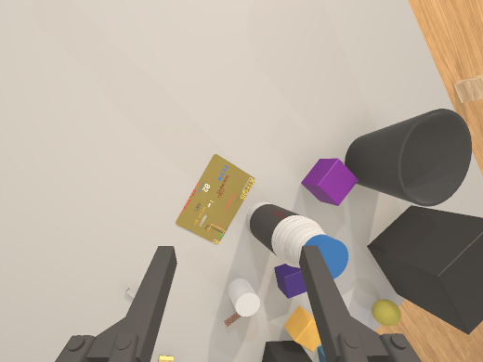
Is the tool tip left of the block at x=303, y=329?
Yep.
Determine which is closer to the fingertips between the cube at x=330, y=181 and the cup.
cube
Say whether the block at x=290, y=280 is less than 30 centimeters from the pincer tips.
Yep.
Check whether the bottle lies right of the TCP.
Yep.
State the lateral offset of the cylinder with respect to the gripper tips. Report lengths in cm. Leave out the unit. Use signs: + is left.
-0.6
